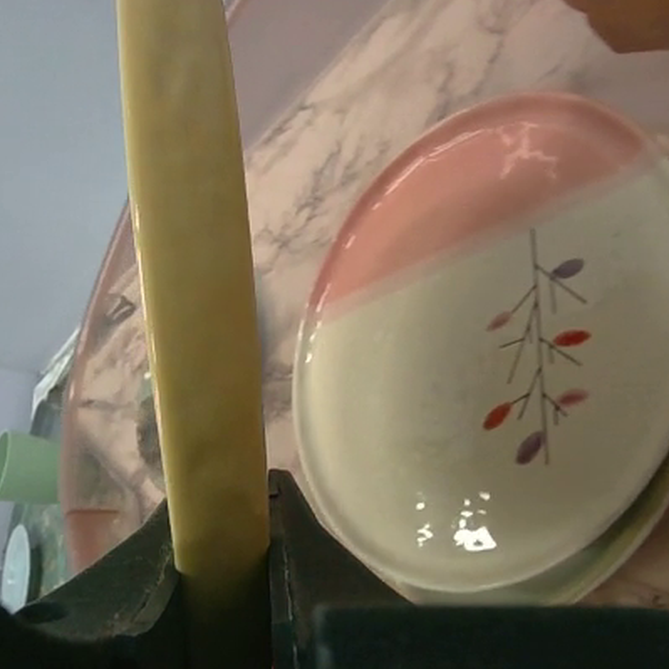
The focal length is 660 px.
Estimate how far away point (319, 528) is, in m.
0.105
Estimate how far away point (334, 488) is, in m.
0.321
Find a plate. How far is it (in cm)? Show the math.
Position in the image: (498, 356)
Opposite edges: (421, 587), (583, 99)
Apparent size = √((583 - 421)² + (587 - 99)²) = 514 px
True size ≈ 19.7 cm
Depth = focal length · true size / apparent size = 660 · 19.7 / 514 = 25.3 cm
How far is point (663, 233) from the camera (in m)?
0.211
